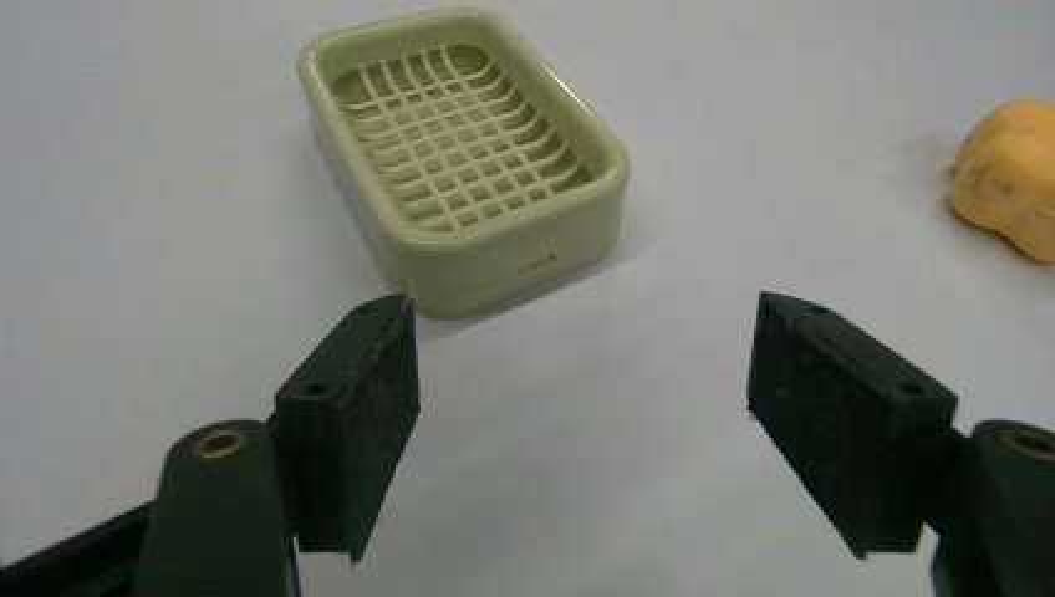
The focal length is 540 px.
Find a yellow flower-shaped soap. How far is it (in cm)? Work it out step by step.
Location: (1001, 195)
Edge pixels: (1002, 105), (1002, 232)
Span in the image = 232 - 105 = 127 px
True span ~ 5.0 cm
Distance from the camera = focal length * true span / span in the image = 540 * 5.0 / 127 = 21.3 cm
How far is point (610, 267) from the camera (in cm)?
19.0
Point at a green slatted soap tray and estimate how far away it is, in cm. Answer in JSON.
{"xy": [481, 165], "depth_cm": 19.3}
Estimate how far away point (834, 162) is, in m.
0.230
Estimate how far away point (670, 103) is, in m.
0.247
